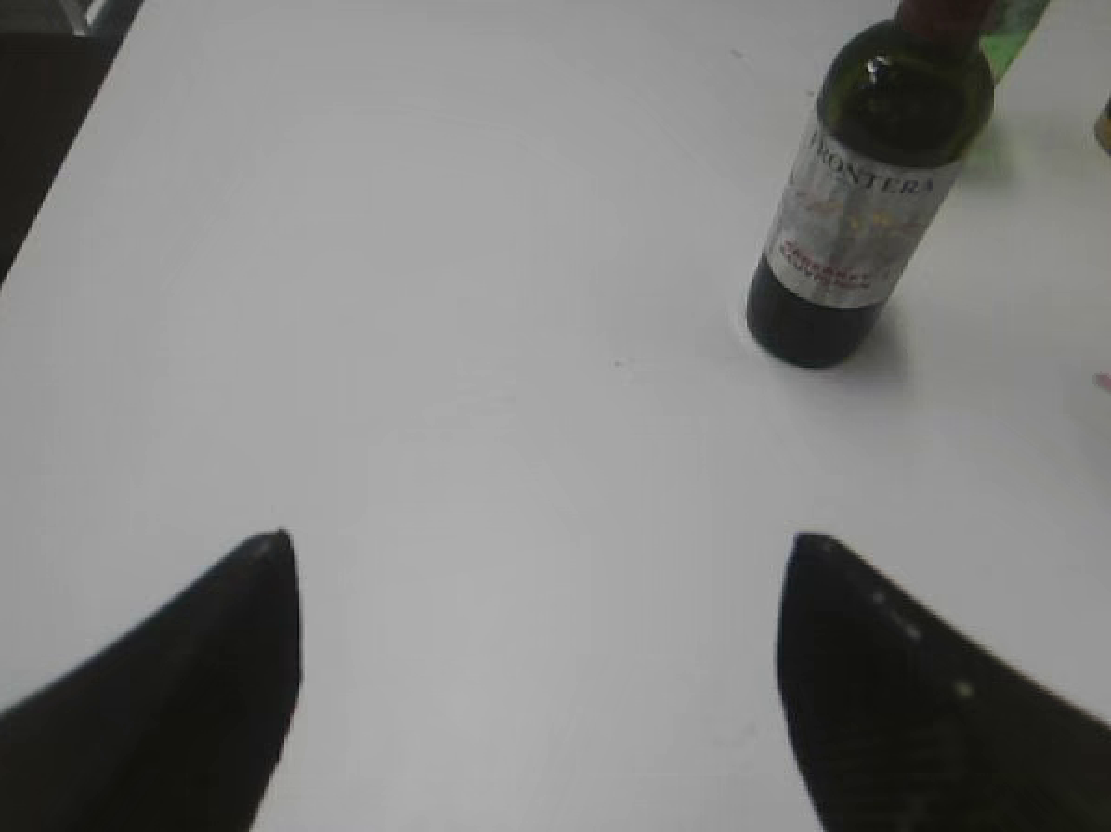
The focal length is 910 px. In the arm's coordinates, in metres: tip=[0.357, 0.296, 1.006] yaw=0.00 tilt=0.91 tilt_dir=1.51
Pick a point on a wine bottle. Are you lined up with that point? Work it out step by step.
Wine bottle: pixel (901, 108)
Where the gripper would land if lowered straight down: (479, 801)
Error right in the image ≈ 0.138 m
Error up in the image ≈ 0.211 m
Image right, in the arm's axes = (cos(yaw), sin(yaw)) = (cos(0.00), sin(0.00)) = (1.000, 0.000)
Image up, in the arm's axes = (-sin(yaw), cos(yaw)) = (0.000, 1.000)
Move = error right × image right + error up × image up = 0.138 × (1.000, 0.000) + 0.211 × (0.000, 1.000) = (0.138, 0.211) m
Target = tip + move = (0.357, 0.296) + (0.138, 0.211) = (0.495, 0.507) m
Distance to move = √(0.138² + 0.211²) = 0.252 m
Lined up (within 0.02 m)? 0.252 ≥ 0.02, so no
